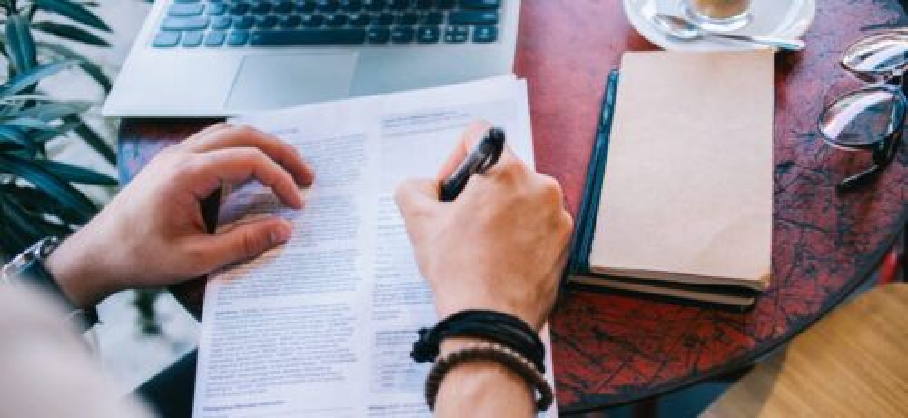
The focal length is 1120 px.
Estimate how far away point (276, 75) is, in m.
0.92
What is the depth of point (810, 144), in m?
0.79
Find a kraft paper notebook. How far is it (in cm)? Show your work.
Position in the image: (685, 179)
Opposite edges: (665, 295), (709, 53)
Apparent size = √((709 − 665)² + (295 − 53)²) = 246 px
Physical size ≈ 16.6 cm
Depth = focal length × physical size / apparent size = 1120 × 16.6 / 246 = 75.6 cm
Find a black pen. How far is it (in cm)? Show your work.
Position in the image: (474, 162)
Opposite edges: (442, 200), (503, 131)
Apparent size = √((503 − 442)² + (200 − 131)²) = 92 px
Physical size ≈ 6.1 cm
Depth = focal length × physical size / apparent size = 1120 × 6.1 / 92 = 74.3 cm
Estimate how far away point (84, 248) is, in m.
0.81
